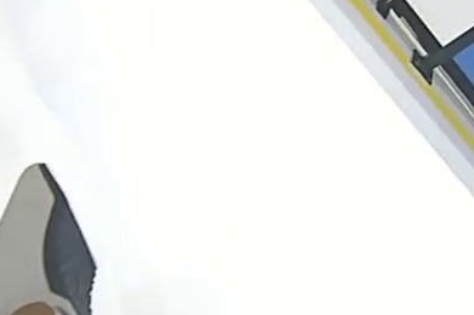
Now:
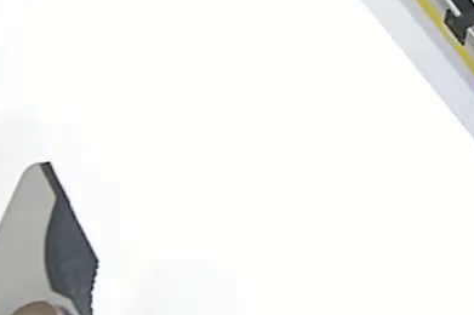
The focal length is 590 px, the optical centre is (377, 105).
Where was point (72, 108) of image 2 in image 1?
[134, 263]
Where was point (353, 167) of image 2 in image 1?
[397, 277]
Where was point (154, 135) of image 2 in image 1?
[215, 278]
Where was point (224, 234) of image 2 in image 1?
out of view
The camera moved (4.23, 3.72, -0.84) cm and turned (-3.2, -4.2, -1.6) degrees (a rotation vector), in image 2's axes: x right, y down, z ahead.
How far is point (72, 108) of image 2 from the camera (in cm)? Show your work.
Match in image 1: (134, 263)
Lens distortion: small
Without the rotation = (134, 263) rotated by (3.2, 4.2, 1.6) degrees = (182, 218)
Parallax in x = 182 - 72 = 110 px
Pixels from centre = 182 - 377 = -195 px
Depth = (focal length * move right - pixels from centre * move ahead) / parallax = (590 * 4.23 - (-195) * (-0.84)) / 110 = (2495.7 - 163.8) / 110 = 2331.9 / 110 = 21.2 cm
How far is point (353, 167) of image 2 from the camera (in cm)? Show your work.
Match in image 1: (397, 277)
Lens distortion: small
Without the rotation = (397, 277) rotated by (3.2, 4.2, 1.6) degrees = (436, 244)
Parallax in x = 436 - 353 = 83 px
Pixels from centre = 436 - 377 = 59 px
Depth = (focal length * move right - pixels from centre * move ahead) / parallax = (590 * 4.23 - 59 * (-0.84)) / 83 = (2495.7 - (-49.56)) / 83 = 2545.26 / 83 = 30.7 cm
